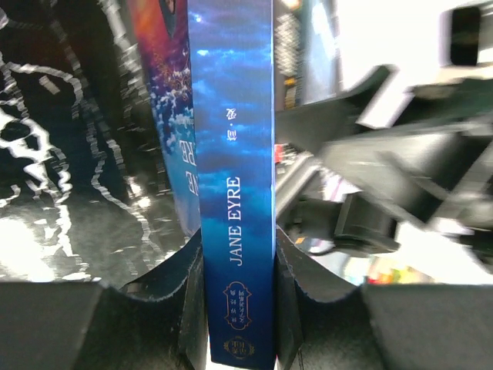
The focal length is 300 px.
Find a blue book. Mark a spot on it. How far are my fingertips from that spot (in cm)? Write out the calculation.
Where the fingertips would meet: pixel (243, 226), depth ≈ 14.9 cm
Blue book: pixel (229, 31), depth ≈ 8.4 cm
Forward = object depth - fingertip depth = 8.4 - 14.9 = -6.5 cm
Right of the fingertips ≈ -0.3 cm
Down from the fingertips ≈ -6.4 cm
Straight-line distance = √(forward² + right² + down²) = √((-6.5)² + (-0.3)² + (-6.4)²) = 9.1 cm
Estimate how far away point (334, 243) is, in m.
0.428
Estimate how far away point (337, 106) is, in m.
0.247
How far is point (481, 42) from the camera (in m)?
0.209
